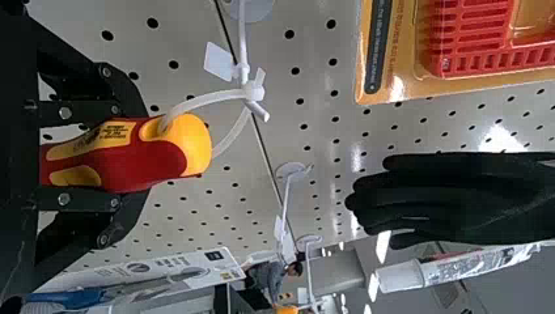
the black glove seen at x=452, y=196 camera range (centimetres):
22
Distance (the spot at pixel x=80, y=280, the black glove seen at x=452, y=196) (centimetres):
31
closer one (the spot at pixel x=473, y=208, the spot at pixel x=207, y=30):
spot at pixel x=207, y=30
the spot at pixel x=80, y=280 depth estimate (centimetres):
23
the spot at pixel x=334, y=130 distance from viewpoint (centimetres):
27
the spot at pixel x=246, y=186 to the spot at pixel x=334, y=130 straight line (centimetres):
11
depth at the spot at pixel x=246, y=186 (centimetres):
31
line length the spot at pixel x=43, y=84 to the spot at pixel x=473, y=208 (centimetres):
33
